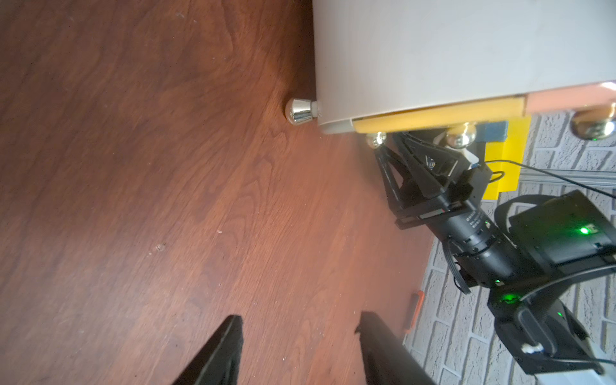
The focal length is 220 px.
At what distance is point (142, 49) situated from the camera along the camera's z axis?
13.3cm

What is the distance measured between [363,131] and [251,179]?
0.111 m

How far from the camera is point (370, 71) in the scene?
12.0cm

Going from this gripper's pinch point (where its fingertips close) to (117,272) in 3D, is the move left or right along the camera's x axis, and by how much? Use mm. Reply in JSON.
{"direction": "left", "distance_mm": 121}

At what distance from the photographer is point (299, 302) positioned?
0.918 ft

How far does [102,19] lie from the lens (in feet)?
0.390

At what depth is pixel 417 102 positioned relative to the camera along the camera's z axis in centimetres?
10.8

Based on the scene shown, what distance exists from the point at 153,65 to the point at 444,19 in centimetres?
16.4

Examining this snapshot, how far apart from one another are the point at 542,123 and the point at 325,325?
729 millimetres

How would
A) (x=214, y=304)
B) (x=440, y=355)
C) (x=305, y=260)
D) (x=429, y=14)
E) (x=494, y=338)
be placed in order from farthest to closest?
(x=440, y=355), (x=494, y=338), (x=305, y=260), (x=214, y=304), (x=429, y=14)

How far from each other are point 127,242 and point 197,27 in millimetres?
146

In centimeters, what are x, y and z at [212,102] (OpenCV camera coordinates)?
(-7.1, -6.9, 16.7)

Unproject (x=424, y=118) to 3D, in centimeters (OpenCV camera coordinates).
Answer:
(6.3, -3.9, 11.3)

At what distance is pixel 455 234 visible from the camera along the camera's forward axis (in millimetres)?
252

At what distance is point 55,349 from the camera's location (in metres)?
0.124

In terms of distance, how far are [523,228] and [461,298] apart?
1.878ft

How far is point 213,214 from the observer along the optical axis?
0.181m

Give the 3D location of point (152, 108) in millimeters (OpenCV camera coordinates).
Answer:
(-99, -54, 140)

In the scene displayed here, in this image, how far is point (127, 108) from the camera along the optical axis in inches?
5.17

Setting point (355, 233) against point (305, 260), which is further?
point (355, 233)

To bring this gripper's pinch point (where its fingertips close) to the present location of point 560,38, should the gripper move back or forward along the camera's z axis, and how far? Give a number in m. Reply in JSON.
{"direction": "back", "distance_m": 0.019}

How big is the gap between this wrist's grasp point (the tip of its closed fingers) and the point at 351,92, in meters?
0.119

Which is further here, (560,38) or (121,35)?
(121,35)

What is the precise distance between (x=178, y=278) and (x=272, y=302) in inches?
4.43

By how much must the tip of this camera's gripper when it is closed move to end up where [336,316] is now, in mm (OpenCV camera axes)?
(54, 131, 257)

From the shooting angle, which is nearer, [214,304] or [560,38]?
[560,38]

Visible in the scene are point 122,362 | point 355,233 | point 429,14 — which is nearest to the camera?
point 429,14
